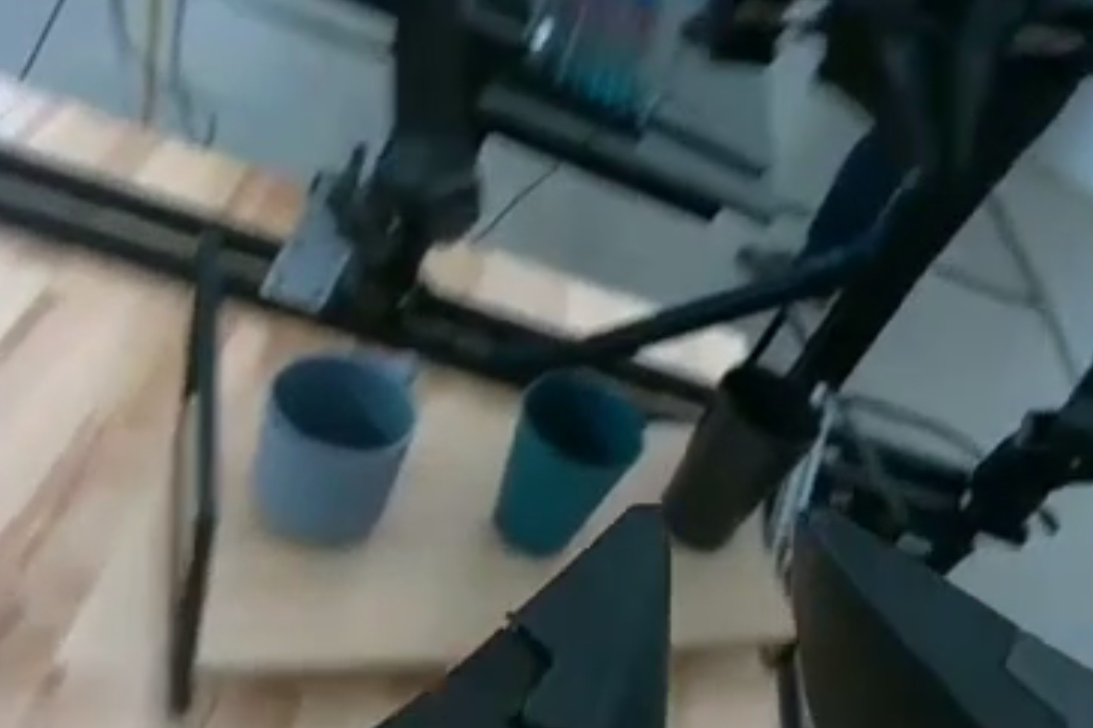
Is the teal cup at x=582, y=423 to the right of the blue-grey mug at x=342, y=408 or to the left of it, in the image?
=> right
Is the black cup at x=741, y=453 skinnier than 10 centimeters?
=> yes
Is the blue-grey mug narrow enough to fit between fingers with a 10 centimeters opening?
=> yes
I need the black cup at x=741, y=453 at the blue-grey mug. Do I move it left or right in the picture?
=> left
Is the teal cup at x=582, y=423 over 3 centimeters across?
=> yes
